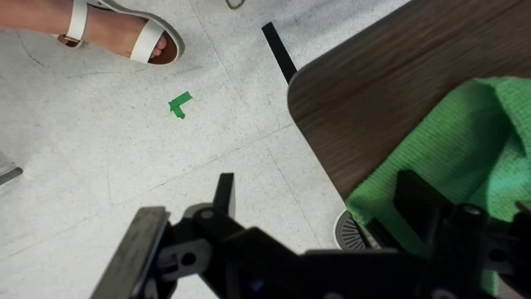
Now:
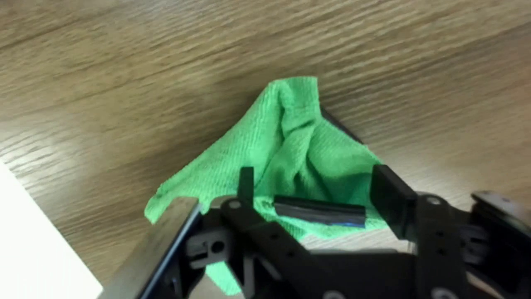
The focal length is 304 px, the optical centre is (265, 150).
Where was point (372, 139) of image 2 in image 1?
out of view
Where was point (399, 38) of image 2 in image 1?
out of view
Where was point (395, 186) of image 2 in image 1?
on the gripper
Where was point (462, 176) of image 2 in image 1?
out of view
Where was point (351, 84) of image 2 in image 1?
out of view
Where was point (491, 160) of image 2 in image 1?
out of view
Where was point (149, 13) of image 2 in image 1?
out of view
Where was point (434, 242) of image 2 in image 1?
on the gripper
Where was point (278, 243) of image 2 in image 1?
on the gripper
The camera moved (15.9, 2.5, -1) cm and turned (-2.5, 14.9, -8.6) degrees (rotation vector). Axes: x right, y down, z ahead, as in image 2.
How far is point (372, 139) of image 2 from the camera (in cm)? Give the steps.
In image 1: out of view, so can't triangulate
Depth by eye: about 20.3 cm
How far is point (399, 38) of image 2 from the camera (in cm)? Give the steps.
In image 1: out of view, so can't triangulate
Depth by eye: about 18.0 cm
